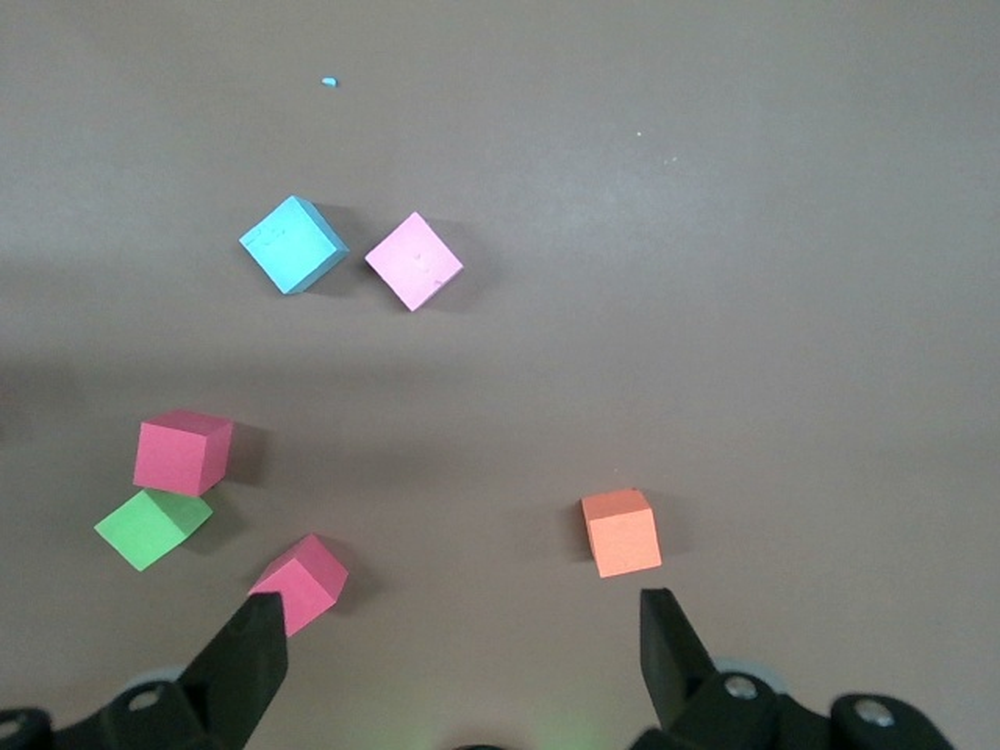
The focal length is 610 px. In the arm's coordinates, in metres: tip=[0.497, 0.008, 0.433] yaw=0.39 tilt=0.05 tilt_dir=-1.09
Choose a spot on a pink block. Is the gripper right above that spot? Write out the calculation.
Pink block: pixel (411, 258)
Going straight down, the gripper lands at: (486, 364)
Offset right in the picture: about -0.062 m
Offset up in the picture: about 0.101 m
Picture right, in the arm's axes = (cos(yaw), sin(yaw)) = (cos(0.39), sin(0.39)) = (0.925, 0.380)
Picture up, in the arm's axes = (-sin(yaw), cos(yaw)) = (-0.380, 0.925)
Move = offset right * picture right + offset up * picture up = -0.062 * (0.925, 0.380) + 0.101 * (-0.380, 0.925) = (-0.096, 0.070) m
Target = tip + move = (0.497, 0.008) + (-0.096, 0.070) = (0.401, 0.078) m
Length of the move = sqrt((-0.096)^2 + 0.070^2) = 0.119 m
Lined up (within 0.02 m)? 0.119 >= 0.02, so no
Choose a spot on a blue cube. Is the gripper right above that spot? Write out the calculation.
Blue cube: pixel (292, 242)
Going straight down, the gripper lands at: (486, 364)
Offset right in the picture: about -0.162 m
Offset up in the picture: about 0.115 m
Picture right, in the arm's axes = (cos(yaw), sin(yaw)) = (cos(0.39), sin(0.39)) = (0.925, 0.380)
Picture up, in the arm's axes = (-sin(yaw), cos(yaw)) = (-0.380, 0.925)
Move = offset right * picture right + offset up * picture up = -0.162 * (0.925, 0.380) + 0.115 * (-0.380, 0.925) = (-0.194, 0.045) m
Target = tip + move = (0.497, 0.008) + (-0.194, 0.045) = (0.303, 0.053) m
Length of the move = sqrt((-0.194)^2 + 0.045^2) = 0.199 m
Lined up (within 0.02 m)? 0.199 >= 0.02, so no
